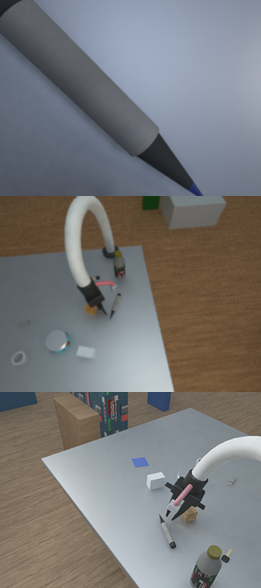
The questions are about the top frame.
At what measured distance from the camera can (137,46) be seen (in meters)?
0.123

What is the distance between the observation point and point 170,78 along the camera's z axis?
0.127 m

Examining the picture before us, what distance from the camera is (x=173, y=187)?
0.132 meters

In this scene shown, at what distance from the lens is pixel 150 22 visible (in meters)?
0.123

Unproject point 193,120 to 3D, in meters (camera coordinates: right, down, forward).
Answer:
(0.033, 0.012, 0.131)

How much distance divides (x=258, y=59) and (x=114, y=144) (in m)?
0.090

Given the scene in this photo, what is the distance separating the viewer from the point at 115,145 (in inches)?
4.92

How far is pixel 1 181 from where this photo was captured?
0.118 meters

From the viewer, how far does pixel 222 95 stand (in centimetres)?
13.3

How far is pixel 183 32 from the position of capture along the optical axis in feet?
0.414

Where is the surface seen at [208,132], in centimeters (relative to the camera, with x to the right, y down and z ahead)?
(4.2, 1.9, 13.3)

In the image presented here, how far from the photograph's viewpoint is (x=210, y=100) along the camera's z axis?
132mm

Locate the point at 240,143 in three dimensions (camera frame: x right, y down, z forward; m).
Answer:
(0.061, 0.025, 0.137)

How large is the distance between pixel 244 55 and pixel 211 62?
0.020 meters
